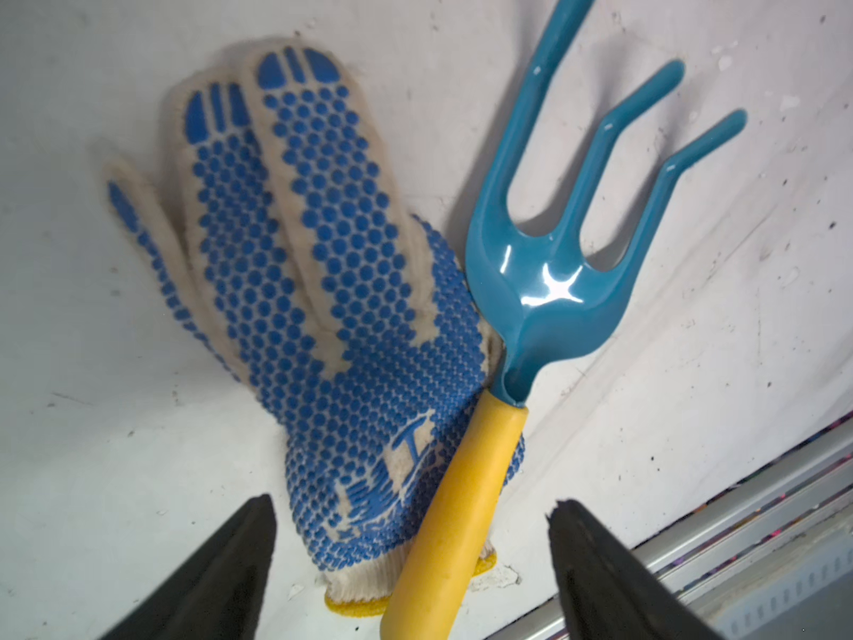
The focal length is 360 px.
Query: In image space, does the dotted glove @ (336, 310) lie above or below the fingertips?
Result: above
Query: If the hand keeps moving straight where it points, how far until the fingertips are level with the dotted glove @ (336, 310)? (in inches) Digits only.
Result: 0.7
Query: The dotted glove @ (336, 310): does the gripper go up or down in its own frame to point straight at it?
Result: up
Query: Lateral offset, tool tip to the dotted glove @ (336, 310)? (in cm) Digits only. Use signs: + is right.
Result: -2.0
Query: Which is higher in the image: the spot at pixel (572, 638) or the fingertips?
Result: the fingertips
